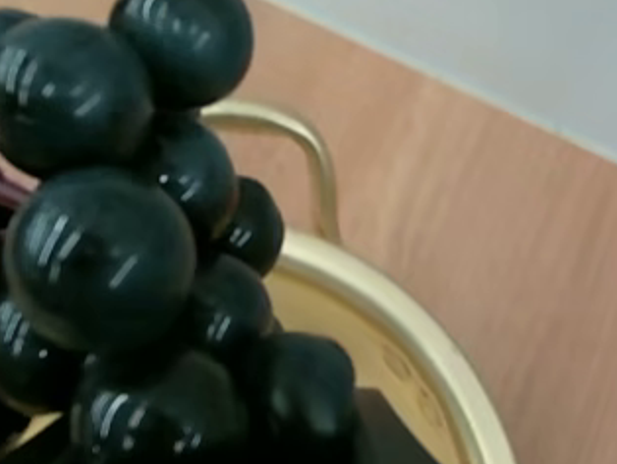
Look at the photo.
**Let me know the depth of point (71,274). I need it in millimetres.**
88 mm

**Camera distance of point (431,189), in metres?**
0.330 m

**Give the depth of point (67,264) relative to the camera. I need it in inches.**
3.5 in

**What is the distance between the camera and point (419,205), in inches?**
12.9 in

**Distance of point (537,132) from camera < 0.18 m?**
no

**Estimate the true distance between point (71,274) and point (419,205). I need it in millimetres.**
250 mm

